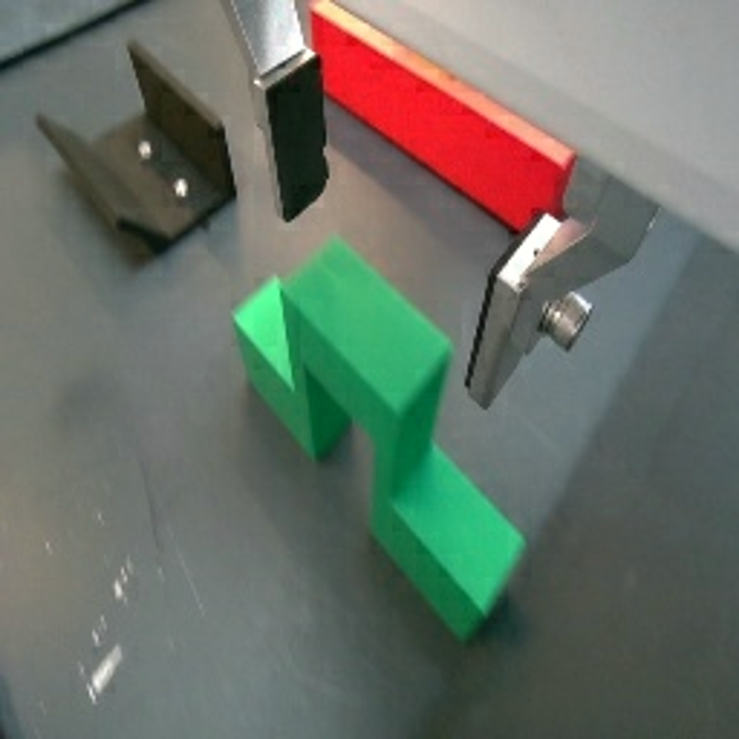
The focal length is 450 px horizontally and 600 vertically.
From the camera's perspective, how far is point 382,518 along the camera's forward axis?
210mm

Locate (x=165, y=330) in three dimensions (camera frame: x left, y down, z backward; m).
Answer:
(0.126, -0.019, -0.290)

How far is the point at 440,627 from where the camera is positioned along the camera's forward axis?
0.214 m

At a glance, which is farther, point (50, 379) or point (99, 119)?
point (99, 119)

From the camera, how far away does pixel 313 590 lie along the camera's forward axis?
221 mm

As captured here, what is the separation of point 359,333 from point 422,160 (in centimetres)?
23.5

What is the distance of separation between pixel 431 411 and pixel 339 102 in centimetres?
29.5

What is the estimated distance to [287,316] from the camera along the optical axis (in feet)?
0.590

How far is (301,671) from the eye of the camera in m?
0.206

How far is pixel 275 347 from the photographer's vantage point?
0.749 feet

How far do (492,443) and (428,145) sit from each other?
18.8cm

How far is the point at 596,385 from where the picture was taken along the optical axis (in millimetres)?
274

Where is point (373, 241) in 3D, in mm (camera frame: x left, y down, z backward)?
(-9, -70, -326)

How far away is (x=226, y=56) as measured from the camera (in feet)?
1.427

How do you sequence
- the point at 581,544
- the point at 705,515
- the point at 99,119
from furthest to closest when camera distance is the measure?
1. the point at 99,119
2. the point at 581,544
3. the point at 705,515

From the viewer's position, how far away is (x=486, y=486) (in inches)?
9.67

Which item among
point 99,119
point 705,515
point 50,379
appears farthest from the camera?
point 99,119

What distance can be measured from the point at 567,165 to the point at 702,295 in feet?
0.334

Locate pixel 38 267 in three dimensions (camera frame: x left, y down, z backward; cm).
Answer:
(22.7, -5.4, -31.4)

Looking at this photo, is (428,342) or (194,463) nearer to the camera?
(428,342)

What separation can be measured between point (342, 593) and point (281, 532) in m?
0.039

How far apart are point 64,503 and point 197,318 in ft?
0.358

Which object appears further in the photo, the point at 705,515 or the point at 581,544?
the point at 581,544
